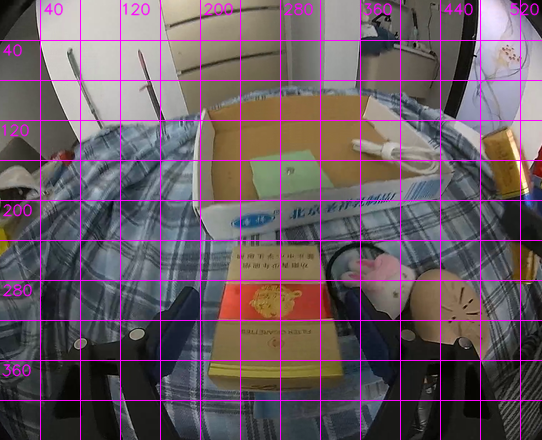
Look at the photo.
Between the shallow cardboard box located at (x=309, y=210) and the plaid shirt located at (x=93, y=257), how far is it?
About 8.3 inches apart.
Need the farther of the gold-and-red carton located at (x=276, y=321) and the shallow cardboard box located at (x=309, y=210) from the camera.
It's the shallow cardboard box.
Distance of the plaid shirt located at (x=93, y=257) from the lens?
About 6.5 inches from the camera.
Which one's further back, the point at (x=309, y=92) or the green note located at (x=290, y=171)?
The farther one is the point at (x=309, y=92).
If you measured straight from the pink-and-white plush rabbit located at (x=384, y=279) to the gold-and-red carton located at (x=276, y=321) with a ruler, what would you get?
Around 2.9 inches.
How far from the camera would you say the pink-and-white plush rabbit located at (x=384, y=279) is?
Estimated at 4.7 inches.
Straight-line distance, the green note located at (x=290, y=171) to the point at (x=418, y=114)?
Approximately 9.7 inches.
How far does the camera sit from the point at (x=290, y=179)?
The depth is 8.0 inches.
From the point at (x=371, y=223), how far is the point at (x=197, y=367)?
Estimated: 7.0 inches.
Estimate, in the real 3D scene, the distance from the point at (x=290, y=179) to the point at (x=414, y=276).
It comes to 5.3 inches.
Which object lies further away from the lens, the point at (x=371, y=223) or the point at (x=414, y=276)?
The point at (x=371, y=223).
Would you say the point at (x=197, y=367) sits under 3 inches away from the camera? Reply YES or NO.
NO
